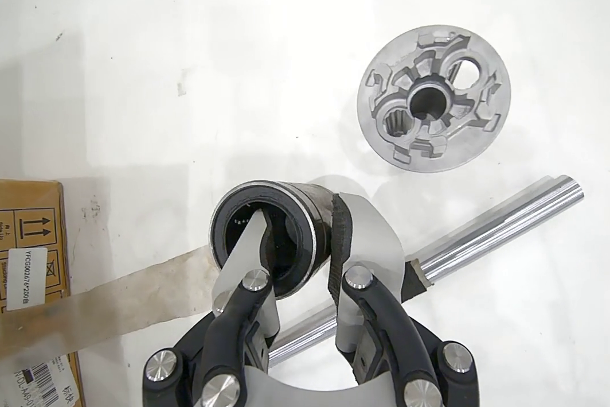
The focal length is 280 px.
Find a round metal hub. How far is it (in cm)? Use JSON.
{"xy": [422, 116], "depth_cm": 10.1}
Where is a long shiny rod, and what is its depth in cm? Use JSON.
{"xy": [546, 198], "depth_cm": 13.1}
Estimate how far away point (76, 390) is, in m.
0.239
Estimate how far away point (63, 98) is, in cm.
22.7
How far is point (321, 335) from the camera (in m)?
0.177
